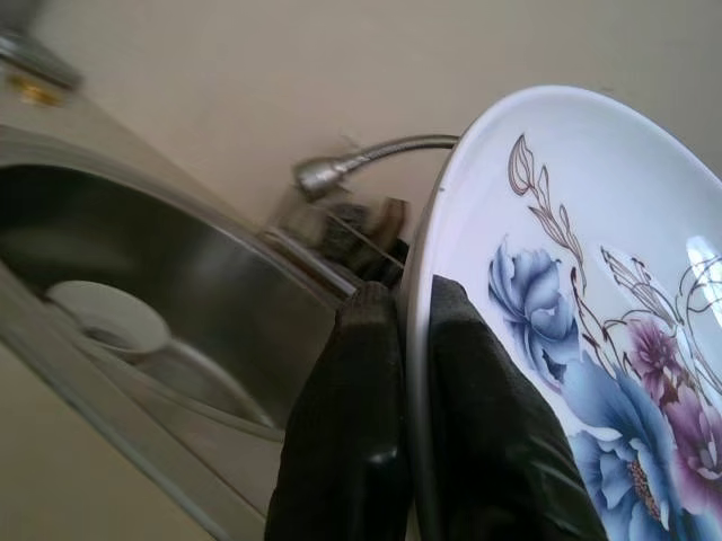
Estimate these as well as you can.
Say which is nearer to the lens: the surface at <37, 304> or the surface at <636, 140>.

the surface at <636, 140>

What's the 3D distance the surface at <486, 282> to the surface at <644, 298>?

8.4 cm

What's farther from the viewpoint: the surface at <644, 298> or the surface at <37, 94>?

the surface at <37, 94>

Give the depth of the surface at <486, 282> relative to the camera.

12.6 cm

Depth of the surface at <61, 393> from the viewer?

15.5 cm

